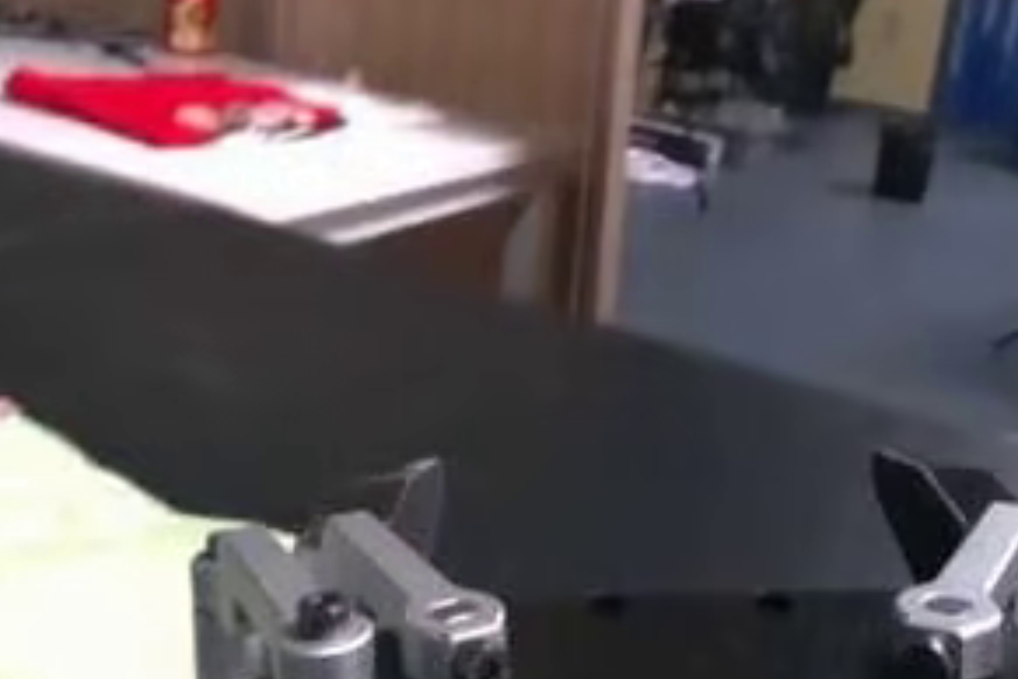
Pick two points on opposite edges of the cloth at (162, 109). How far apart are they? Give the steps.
Actual span ≈ 28.2 cm
Endpoints: (32, 107), (340, 113)
Span in pixels = √((340 − 32)² + (113 − 107)²) = 308 px
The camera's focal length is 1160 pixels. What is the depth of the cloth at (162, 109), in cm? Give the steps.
Distance from the camera = focal length × actual span / span in pixels = 1160 × 28.2 / 308 = 106.2 cm
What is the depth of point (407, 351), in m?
0.616
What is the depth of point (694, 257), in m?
3.886
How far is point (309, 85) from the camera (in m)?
1.289
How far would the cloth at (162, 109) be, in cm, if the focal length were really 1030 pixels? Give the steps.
Distance from the camera = focal length × actual span / span in pixels = 1030 × 28.2 / 308 = 94.3 cm
